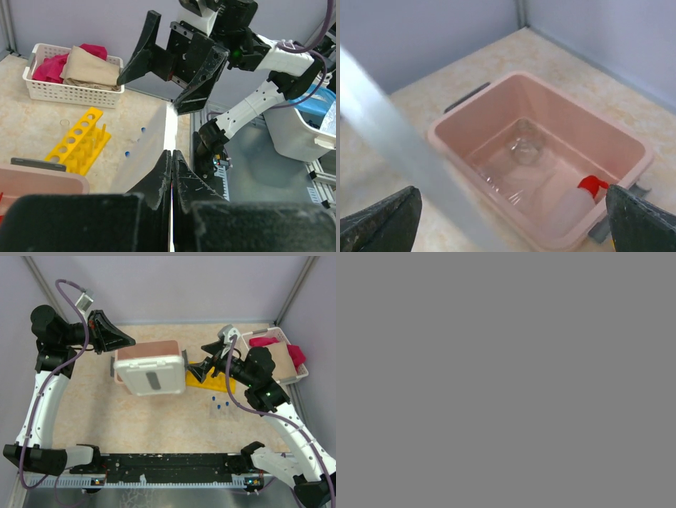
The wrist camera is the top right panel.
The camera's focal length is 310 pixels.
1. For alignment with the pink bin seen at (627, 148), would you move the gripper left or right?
right
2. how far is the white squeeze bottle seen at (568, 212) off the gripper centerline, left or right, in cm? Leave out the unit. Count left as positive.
-7
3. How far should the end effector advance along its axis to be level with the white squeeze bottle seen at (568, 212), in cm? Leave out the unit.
15
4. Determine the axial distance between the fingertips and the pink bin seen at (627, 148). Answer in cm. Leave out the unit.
21
